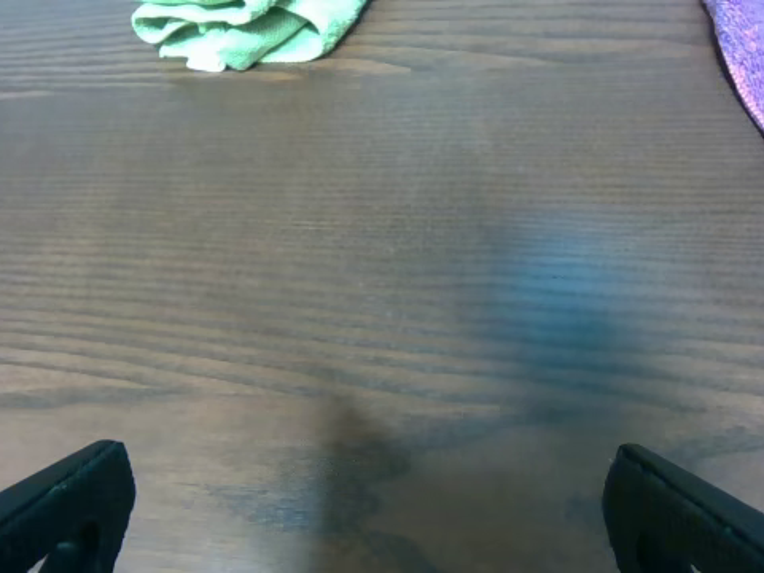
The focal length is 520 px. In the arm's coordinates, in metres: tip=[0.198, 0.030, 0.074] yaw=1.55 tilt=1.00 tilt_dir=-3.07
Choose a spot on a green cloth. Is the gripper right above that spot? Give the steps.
Green cloth: pixel (234, 34)
Spot straight below the gripper: (395, 524)
Error right in the picture ~ -0.081 m
Error up in the picture ~ 0.245 m
Picture right, in the arm's axes = (cos(yaw), sin(yaw)) = (cos(1.55), sin(1.55)) = (0.021, 1.000)
Picture up, in the arm's axes = (-sin(yaw), cos(yaw)) = (-1.000, 0.021)
Move = error right * picture right + error up * picture up = -0.081 * (0.021, 1.000) + 0.245 * (-1.000, 0.021) = (-0.247, -0.076) m
Goal = tip + move = (0.198, 0.030) + (-0.247, -0.076) = (-0.049, -0.046) m
Distance to move = sqrt((-0.247)**2 + (-0.076)**2) = 0.258 m
Lined up (within 0.02 m)? 0.258 >= 0.02, so no
